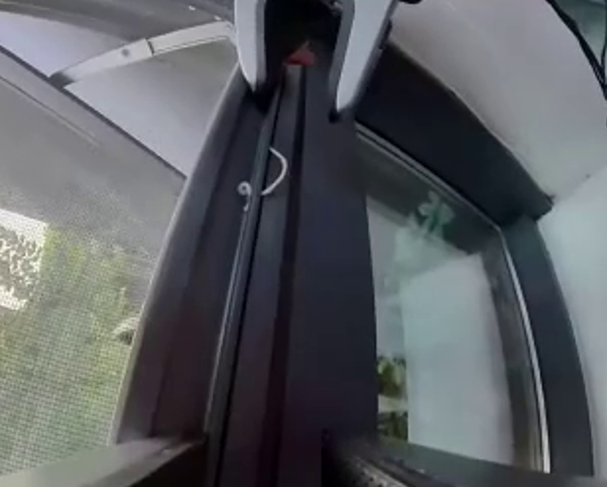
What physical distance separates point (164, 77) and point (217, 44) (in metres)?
0.116

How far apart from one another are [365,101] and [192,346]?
18.92 inches

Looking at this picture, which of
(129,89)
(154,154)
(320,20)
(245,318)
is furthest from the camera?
(154,154)

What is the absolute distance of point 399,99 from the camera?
468mm

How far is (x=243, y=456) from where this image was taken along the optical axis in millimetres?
89

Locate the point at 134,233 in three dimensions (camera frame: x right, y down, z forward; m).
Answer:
(-0.302, -0.024, 0.490)

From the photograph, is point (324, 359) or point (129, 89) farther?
point (129, 89)

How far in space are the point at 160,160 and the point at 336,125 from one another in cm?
44.1

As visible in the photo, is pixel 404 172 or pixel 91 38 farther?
pixel 404 172

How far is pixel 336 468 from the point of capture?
0.078 meters

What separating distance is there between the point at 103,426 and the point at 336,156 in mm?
462

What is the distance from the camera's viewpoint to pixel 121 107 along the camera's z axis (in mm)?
453

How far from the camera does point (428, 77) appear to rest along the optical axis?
1.431ft

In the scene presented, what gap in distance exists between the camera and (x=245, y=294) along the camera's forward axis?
117mm

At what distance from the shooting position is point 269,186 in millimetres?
147

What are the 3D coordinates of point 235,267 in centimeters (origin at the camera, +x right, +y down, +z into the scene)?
(-2.8, 1.0, 12.1)

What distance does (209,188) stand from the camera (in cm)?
13.3

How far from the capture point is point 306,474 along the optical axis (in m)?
0.095

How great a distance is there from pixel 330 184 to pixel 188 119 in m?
0.495

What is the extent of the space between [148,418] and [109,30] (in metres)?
0.527

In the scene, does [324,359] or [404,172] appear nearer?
[324,359]

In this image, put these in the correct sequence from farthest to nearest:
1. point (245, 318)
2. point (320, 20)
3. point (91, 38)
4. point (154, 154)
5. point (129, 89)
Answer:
point (154, 154), point (129, 89), point (91, 38), point (320, 20), point (245, 318)

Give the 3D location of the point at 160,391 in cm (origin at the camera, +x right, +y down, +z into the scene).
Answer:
(-5.0, 5.2, 9.0)
